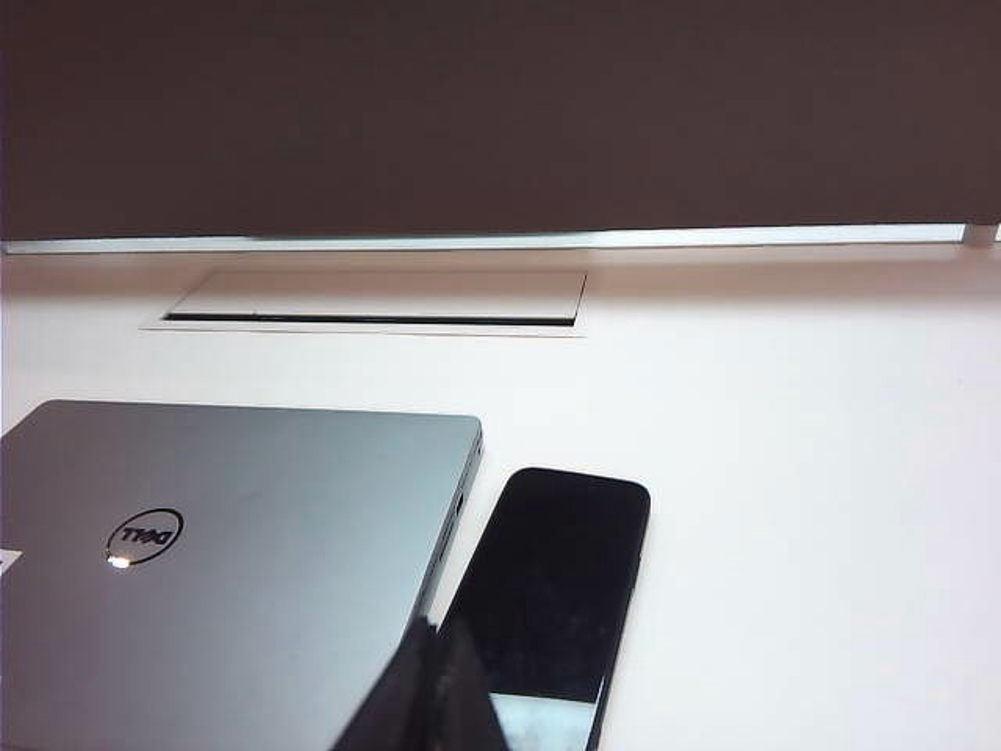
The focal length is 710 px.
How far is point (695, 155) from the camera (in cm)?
57.9
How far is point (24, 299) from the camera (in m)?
0.709
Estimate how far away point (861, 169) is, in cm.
56.1
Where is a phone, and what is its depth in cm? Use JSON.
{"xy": [543, 593], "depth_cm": 32.8}
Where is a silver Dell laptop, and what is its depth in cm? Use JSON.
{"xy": [224, 570], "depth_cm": 35.8}
